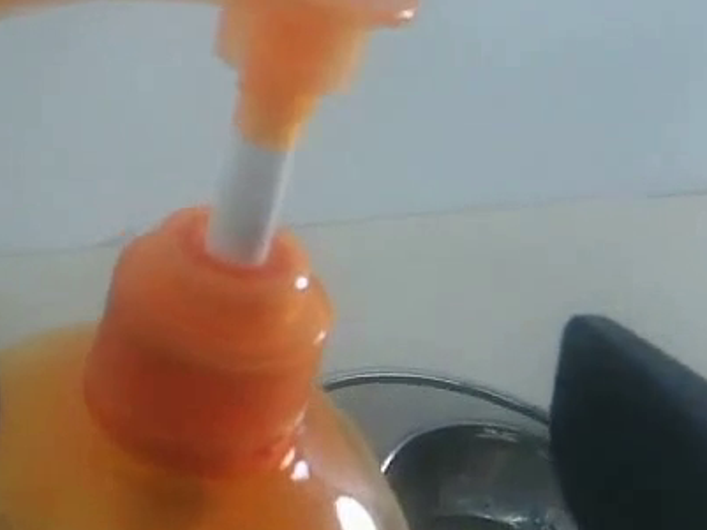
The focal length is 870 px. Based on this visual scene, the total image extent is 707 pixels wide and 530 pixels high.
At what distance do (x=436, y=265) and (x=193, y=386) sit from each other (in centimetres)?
54.1

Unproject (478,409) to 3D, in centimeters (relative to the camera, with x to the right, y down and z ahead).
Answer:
(5.6, 6.5, 41.0)

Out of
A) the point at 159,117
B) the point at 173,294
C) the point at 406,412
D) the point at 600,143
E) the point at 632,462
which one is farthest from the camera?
the point at 600,143

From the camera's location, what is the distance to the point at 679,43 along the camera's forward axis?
712 mm

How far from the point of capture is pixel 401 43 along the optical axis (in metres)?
0.569

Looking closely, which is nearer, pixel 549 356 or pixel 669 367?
pixel 669 367

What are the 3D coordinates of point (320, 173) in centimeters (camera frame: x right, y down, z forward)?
(-2.4, -6.5, 61.6)

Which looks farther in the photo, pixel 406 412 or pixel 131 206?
pixel 131 206

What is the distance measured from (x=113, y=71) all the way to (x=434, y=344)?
0.264 m

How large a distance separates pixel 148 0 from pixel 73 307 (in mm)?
185

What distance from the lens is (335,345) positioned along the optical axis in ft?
1.777

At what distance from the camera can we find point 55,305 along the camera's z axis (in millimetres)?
508

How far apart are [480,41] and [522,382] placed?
0.232 m

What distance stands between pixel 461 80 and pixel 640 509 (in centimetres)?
54.3

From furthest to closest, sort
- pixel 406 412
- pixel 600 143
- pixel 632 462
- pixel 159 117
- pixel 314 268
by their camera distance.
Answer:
pixel 600 143 → pixel 314 268 → pixel 159 117 → pixel 406 412 → pixel 632 462

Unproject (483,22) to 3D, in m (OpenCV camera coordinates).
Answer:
(0.090, -0.167, 0.592)

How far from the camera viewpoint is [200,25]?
486mm

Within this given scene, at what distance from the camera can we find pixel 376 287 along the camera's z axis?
61.0cm

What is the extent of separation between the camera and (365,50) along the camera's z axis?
559mm

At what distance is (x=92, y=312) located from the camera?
51.1 centimetres

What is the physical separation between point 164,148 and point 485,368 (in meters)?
0.244

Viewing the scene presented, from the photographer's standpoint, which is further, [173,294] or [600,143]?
[600,143]

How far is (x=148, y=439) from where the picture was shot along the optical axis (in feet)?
0.425
